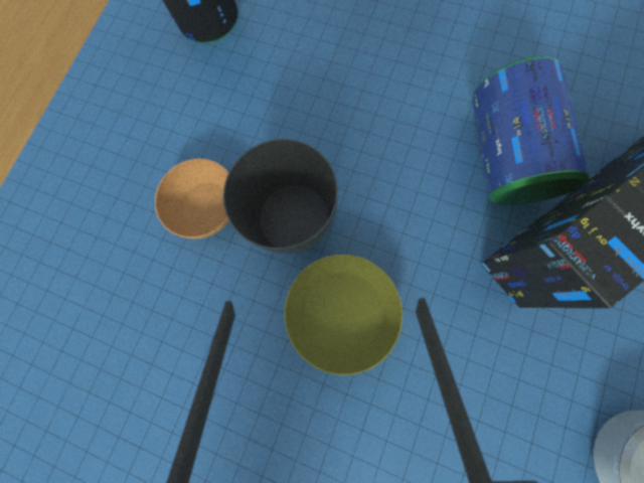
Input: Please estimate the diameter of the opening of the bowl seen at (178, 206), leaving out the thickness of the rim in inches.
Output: Around 3.1 inches.
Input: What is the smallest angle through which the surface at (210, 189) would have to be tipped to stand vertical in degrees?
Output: Around 90 degrees.
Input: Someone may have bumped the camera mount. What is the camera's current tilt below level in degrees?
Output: Around 78 degrees.
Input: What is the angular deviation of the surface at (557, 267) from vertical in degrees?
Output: Around 0 degrees.
